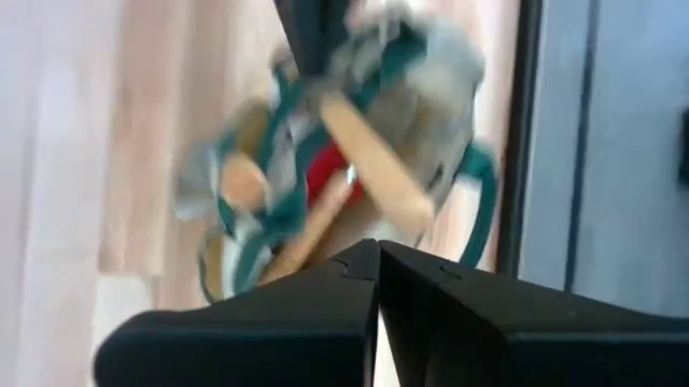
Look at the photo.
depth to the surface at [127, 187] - 26.8 cm.
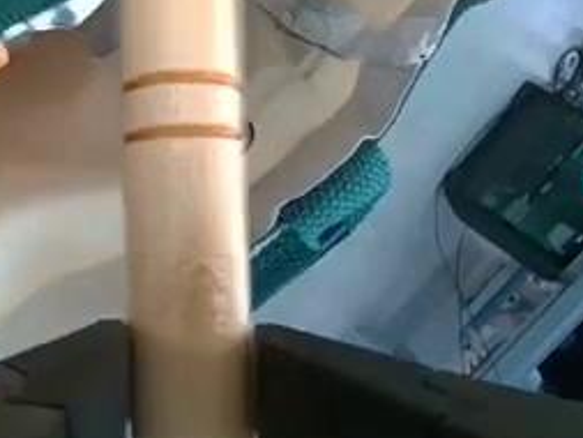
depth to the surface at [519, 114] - 293.5 cm.
